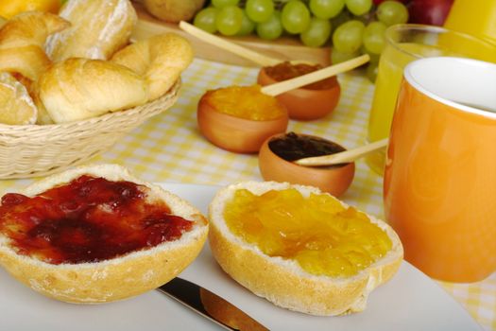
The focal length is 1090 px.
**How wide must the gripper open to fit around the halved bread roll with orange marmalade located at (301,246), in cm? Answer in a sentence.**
The real-world width of the halved bread roll with orange marmalade located at (301,246) is close to 6.5 cm.

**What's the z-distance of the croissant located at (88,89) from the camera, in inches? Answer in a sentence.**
The range from the camera to the croissant located at (88,89) is 26.5 in.

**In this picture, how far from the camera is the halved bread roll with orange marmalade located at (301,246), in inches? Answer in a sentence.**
The distance from the camera to the halved bread roll with orange marmalade located at (301,246) is 22.8 in.

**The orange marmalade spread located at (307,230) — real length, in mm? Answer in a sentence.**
Measured along its longest side, the orange marmalade spread located at (307,230) is about 92 mm.

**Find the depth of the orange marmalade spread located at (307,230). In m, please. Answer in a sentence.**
Along the camera's viewing axis, the orange marmalade spread located at (307,230) is 0.592 m out.

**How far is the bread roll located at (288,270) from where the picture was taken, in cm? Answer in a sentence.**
The distance between the lens and the bread roll located at (288,270) is 56.5 cm.

